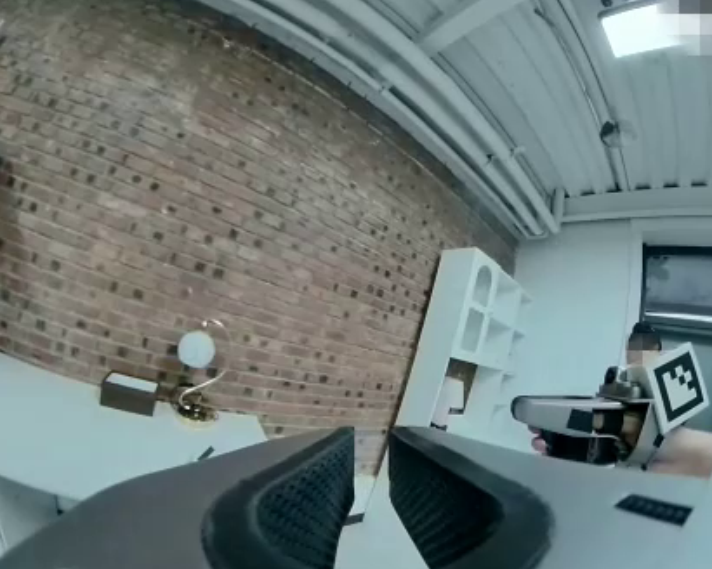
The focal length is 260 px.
**Question:** Along the viewing direction, how far away is the spot at pixel x=153, y=318? A rough figure will do. Tell me briefly.
**Answer:** It's 886 millimetres away.

**Question:** What's the depth of the spot at pixel x=608, y=287 in this frame? A rough figure will do. Tell me briefly.
**Answer:** 1546 millimetres, roughly.

**Question:** Give the depth of the spot at pixel x=608, y=351 relative to the camera. A rough figure will do. Tell me briefly.
**Answer:** 1391 millimetres or so.

**Question:** Let me know the depth of the spot at pixel x=247, y=136. A rough figure will do. Tell me briefly.
**Answer:** Around 1057 millimetres.

**Question:** How much distance separates the camera from the spot at pixel x=294, y=450? A rough figure will do. Tell me briefly.
**Answer:** Roughly 86 millimetres from the viewpoint.

**Question:** Tell me how far into the scene the spot at pixel x=235, y=358 sits, measured from the camera. A rough figure will do. Tell me briefly.
**Answer:** The camera is 1058 millimetres from the spot at pixel x=235, y=358.

